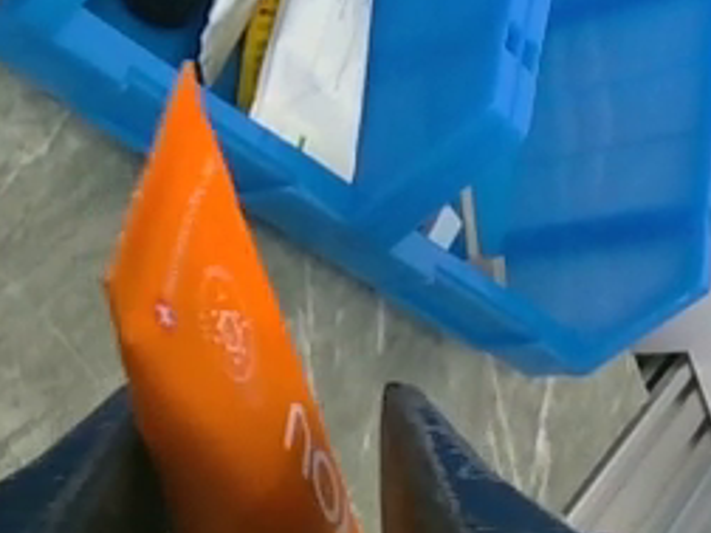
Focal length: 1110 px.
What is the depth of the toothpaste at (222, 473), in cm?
13.6
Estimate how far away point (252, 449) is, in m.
0.129
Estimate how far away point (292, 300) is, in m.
0.453
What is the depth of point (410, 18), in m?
0.424
